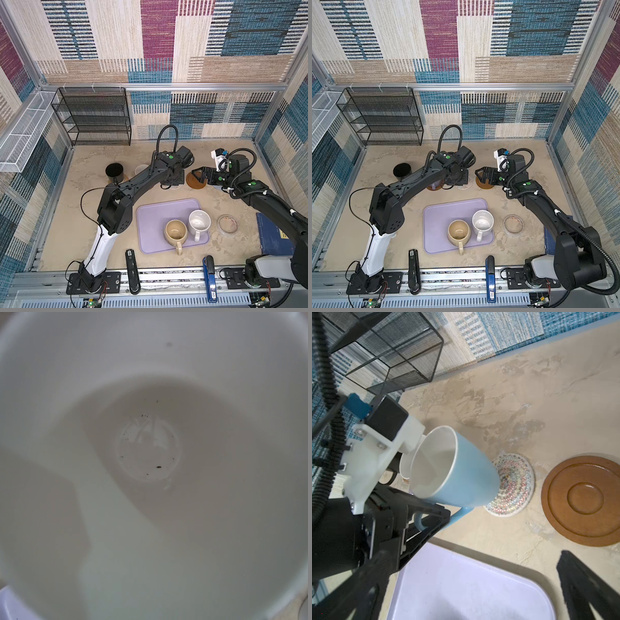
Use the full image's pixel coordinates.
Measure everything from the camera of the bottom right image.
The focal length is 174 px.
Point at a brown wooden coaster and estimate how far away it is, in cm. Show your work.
Location: (592, 500)
Edges: (572, 540), (612, 461)
Size in the image = sqrt((612 - 572)**2 + (540 - 461)**2) = 89 px
Physical size ~ 10.7 cm
Depth = focal length * physical size / size in the image = 174 * 10.7 / 89 = 20.9 cm
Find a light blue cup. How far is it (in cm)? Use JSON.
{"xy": [452, 469], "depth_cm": 17.4}
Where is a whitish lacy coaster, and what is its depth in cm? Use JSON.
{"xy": [513, 488], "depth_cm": 29.0}
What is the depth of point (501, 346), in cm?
45.7
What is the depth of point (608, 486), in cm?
21.4
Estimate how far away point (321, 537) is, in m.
0.120
